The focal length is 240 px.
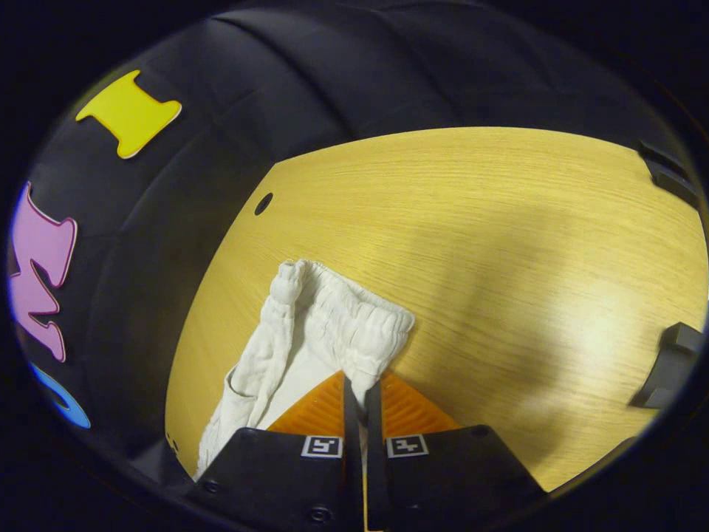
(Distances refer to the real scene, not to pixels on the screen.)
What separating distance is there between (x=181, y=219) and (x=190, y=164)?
0.479 ft

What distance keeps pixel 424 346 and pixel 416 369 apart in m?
0.016

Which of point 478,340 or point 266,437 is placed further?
point 478,340

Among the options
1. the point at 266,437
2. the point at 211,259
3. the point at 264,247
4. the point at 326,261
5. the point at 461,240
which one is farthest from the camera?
the point at 211,259

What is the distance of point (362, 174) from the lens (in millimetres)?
262

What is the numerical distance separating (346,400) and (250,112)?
0.658 meters

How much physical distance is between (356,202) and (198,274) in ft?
1.509

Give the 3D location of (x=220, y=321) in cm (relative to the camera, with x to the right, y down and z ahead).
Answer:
(-21.4, 9.9, 32.2)

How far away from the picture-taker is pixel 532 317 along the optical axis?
0.328 feet

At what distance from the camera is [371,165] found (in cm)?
25.9

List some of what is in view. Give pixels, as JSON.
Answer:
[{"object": "dark block", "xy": [669, 366]}, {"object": "waist", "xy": [359, 324]}]

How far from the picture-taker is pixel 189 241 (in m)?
0.453

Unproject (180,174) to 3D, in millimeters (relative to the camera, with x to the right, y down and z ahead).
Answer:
(-395, -239, 389)

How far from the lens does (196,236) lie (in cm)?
46.2

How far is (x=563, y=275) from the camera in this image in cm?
9.6

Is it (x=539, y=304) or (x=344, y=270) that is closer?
(x=539, y=304)

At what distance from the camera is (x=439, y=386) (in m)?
0.114

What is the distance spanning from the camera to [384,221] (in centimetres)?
20.2
